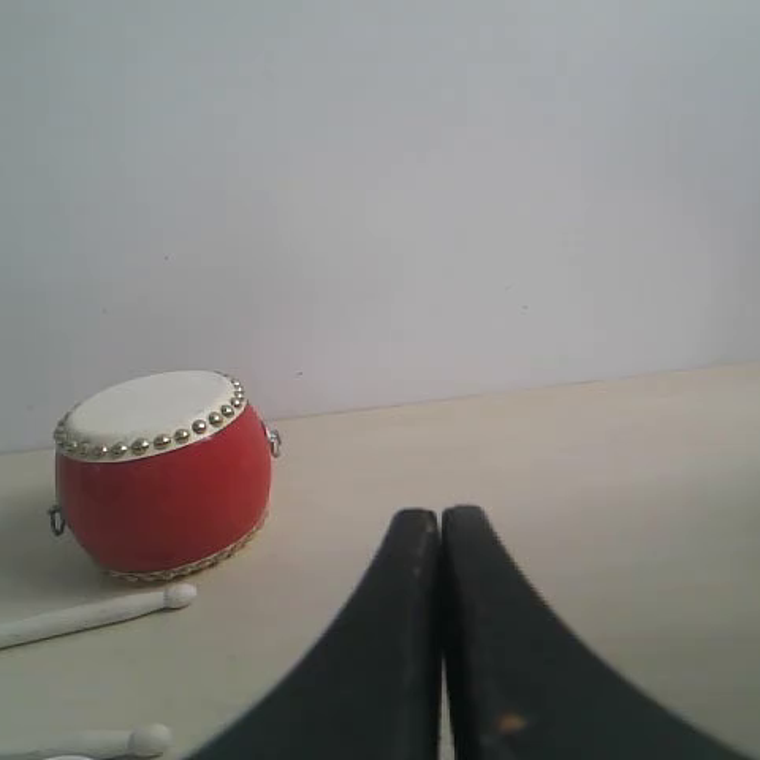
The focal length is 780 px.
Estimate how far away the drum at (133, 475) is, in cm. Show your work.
Physical span ≈ 13.3 cm
Edge pixels: (56, 475), (269, 475)
Span in pixels = 269 - 56 = 213 px
Depth = focal length · physical span / span in pixels = 780 · 13.3 / 213 = 48.7 cm
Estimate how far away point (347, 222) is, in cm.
64.6
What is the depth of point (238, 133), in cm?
61.3
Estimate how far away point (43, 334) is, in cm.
67.5
